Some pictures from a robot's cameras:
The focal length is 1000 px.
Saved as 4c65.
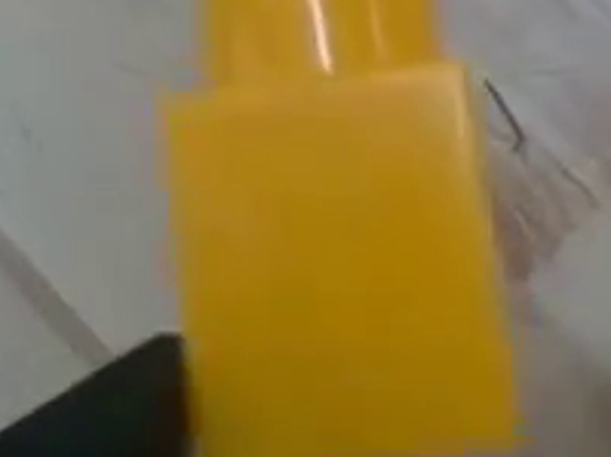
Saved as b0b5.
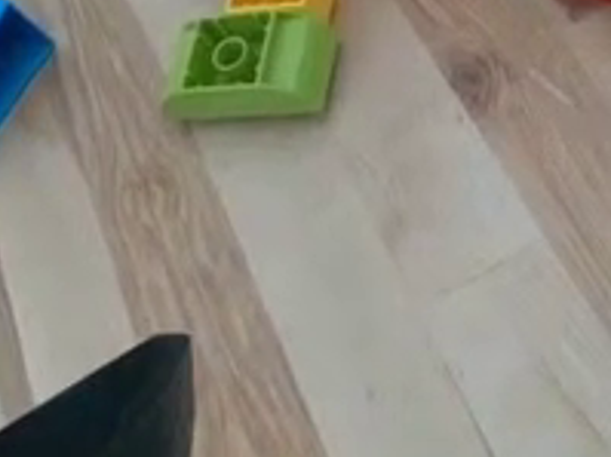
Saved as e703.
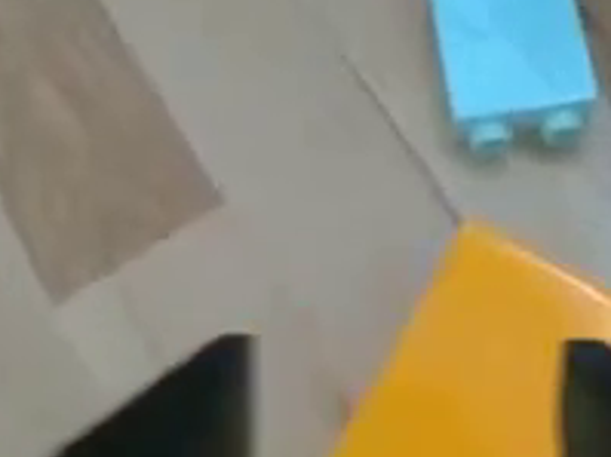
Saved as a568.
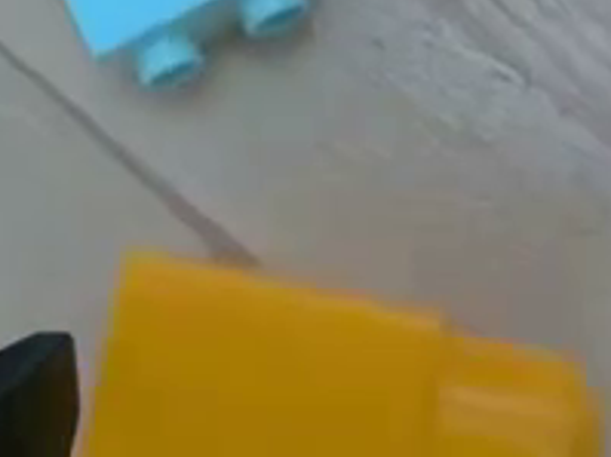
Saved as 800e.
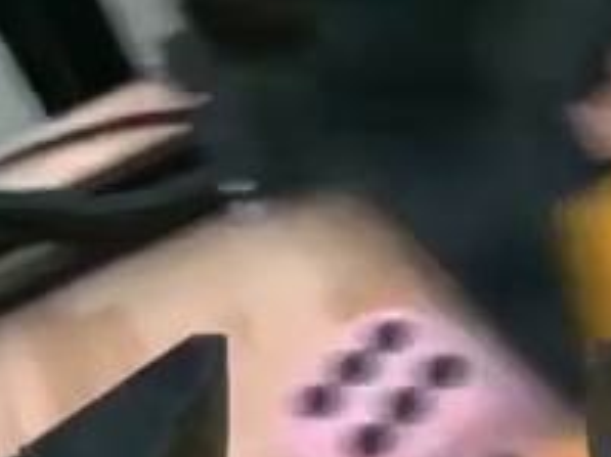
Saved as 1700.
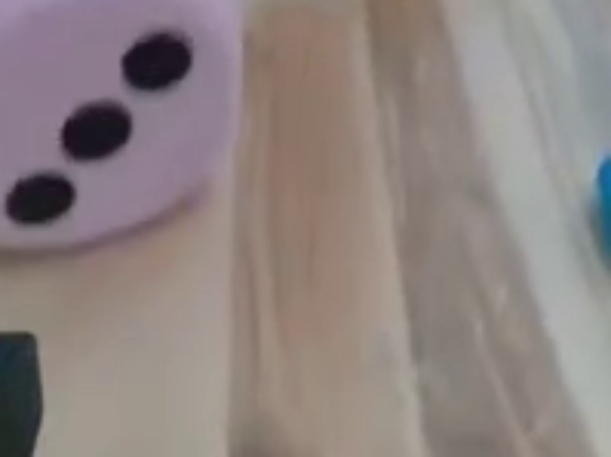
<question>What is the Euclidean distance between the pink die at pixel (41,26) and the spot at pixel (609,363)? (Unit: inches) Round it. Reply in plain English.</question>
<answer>Somewhere around 6in.</answer>
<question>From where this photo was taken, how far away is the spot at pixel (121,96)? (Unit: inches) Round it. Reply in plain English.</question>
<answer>The camera is 9in from the spot at pixel (121,96).</answer>
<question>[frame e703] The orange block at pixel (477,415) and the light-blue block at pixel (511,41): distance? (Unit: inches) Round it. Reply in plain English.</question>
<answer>About 3in.</answer>
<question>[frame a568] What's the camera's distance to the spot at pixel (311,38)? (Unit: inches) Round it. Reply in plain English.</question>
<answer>Maybe 6in.</answer>
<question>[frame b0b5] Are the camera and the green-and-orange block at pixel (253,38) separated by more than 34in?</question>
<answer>no</answer>
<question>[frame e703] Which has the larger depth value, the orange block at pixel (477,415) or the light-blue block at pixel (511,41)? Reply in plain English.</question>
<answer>The farther one is the light-blue block.</answer>
